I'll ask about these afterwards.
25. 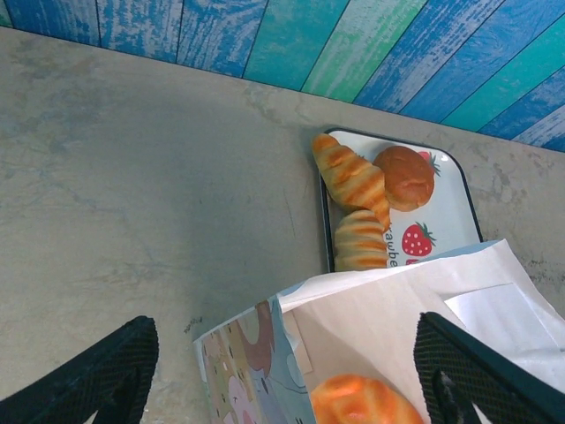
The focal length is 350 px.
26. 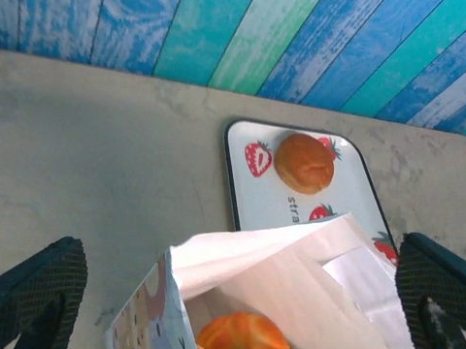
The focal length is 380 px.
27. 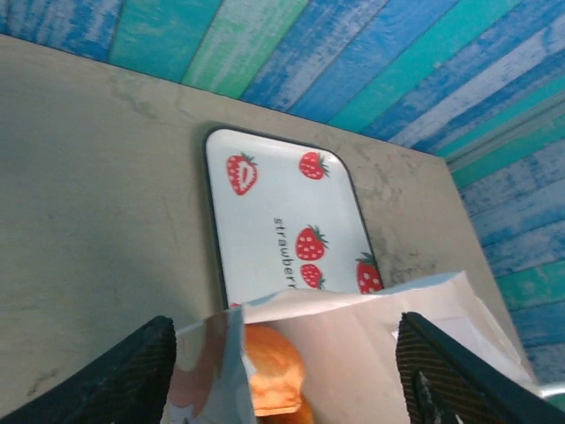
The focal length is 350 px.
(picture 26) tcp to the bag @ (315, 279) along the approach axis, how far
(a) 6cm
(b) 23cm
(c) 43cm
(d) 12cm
(d)
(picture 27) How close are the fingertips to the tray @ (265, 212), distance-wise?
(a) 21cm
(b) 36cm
(b)
